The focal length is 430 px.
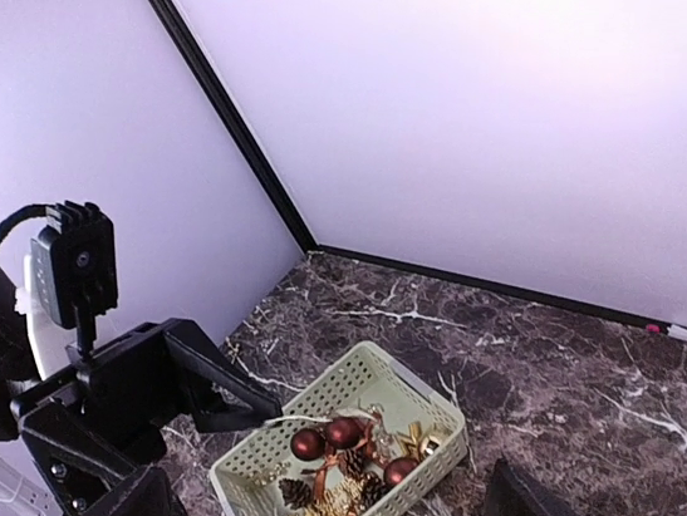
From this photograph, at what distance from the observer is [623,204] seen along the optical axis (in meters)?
0.448

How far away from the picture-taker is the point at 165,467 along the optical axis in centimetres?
66.1

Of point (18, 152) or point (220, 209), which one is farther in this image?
point (220, 209)

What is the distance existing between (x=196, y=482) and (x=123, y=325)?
1.106 ft

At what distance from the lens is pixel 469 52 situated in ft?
1.485

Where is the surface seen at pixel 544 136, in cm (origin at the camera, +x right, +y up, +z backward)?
(24.2, 14.7, -46.7)

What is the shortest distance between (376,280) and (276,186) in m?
0.317

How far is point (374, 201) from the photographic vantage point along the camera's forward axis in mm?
780

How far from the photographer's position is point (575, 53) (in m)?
0.369

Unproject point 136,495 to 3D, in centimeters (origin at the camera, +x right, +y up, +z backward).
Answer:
(-4.3, -5.0, -7.3)

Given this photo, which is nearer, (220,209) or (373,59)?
(373,59)

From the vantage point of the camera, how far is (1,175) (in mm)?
558

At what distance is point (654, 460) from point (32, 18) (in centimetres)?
112.3

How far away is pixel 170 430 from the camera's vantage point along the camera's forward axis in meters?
0.729

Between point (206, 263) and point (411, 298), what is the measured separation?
0.431 meters

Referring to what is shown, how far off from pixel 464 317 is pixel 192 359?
0.533 metres

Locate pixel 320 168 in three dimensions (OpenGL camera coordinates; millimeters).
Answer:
(-43, 170, -812)

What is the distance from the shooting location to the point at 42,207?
6.25 inches

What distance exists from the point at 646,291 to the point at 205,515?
2.379 feet

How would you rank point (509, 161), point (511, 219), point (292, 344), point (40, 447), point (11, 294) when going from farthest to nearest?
1. point (292, 344)
2. point (511, 219)
3. point (509, 161)
4. point (11, 294)
5. point (40, 447)

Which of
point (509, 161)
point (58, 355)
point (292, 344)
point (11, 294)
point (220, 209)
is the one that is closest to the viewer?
point (58, 355)

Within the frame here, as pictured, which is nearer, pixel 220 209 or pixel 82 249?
pixel 82 249

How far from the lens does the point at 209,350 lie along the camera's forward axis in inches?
8.10
